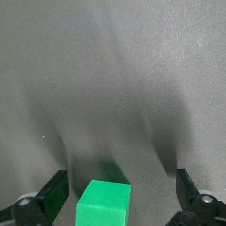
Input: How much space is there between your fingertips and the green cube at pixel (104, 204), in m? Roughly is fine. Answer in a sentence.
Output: The Euclidean distance from the gripper fingertips to the green cube at pixel (104, 204) is 0.04 m.
